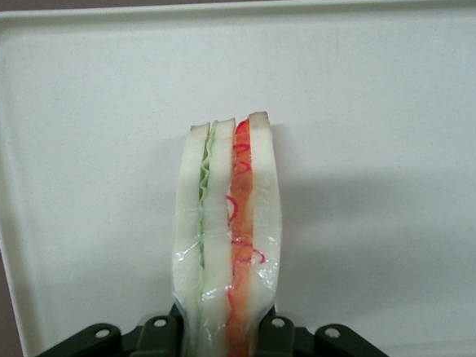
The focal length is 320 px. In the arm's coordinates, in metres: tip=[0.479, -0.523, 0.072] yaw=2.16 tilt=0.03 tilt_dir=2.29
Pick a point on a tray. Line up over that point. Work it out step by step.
Tray: pixel (385, 94)
Spot straight below the gripper: (229, 297)
Error right in the picture: about 0.106 m
Error up in the picture: about 0.111 m
Picture right, in the arm's axes = (cos(yaw), sin(yaw)) = (cos(2.16), sin(2.16)) = (-0.556, 0.831)
Picture up, in the arm's axes = (-sin(yaw), cos(yaw)) = (-0.831, -0.556)
Move = error right * picture right + error up * picture up = 0.106 * (-0.556, 0.831) + 0.111 * (-0.831, -0.556) = (-0.151, 0.026) m
Target = tip + move = (0.479, -0.523) + (-0.151, 0.026) = (0.328, -0.497) m
Distance to move = sqrt((-0.151)^2 + 0.026^2) = 0.153 m
Lined up before the move (within 0.02 m)? 0.153 >= 0.02, so no
